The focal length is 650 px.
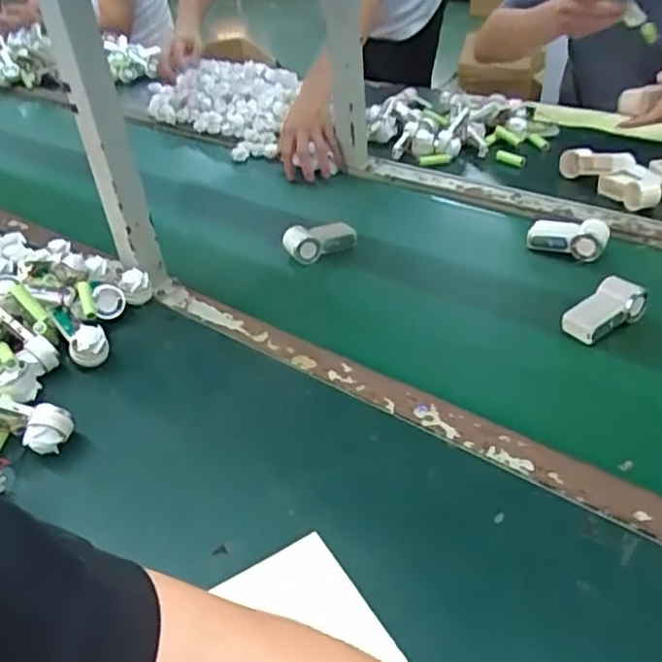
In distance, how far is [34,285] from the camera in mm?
765

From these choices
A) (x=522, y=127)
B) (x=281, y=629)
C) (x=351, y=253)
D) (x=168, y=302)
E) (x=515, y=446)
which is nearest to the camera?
(x=281, y=629)

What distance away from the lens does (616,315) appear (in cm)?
72.0

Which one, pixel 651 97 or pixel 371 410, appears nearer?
pixel 371 410

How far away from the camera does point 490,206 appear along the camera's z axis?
3.437 ft

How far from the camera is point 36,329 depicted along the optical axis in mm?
738

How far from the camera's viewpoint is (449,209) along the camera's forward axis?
1074mm

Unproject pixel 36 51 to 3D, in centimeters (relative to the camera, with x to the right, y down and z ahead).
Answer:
(-87.6, -83.0, 192.5)

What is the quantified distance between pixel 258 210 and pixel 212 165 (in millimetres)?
350

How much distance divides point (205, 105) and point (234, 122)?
0.399 ft

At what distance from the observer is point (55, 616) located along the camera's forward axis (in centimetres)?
22.7

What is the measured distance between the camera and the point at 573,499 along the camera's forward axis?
1.782ft

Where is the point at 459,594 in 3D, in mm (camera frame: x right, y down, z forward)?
(98, 200, 492)

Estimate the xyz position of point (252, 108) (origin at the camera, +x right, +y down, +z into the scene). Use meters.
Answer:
(-0.172, -0.490, 1.425)

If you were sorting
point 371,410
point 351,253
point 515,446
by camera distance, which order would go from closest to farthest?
point 515,446 → point 371,410 → point 351,253

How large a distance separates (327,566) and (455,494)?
133 millimetres

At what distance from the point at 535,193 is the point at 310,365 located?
1.720ft

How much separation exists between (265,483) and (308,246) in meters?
0.419

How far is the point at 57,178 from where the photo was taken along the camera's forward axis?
1.993 meters

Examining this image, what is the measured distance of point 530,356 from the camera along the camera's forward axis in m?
0.776

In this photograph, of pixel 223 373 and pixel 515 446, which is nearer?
pixel 515 446

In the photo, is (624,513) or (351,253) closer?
(624,513)

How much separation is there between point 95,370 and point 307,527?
1.107 ft
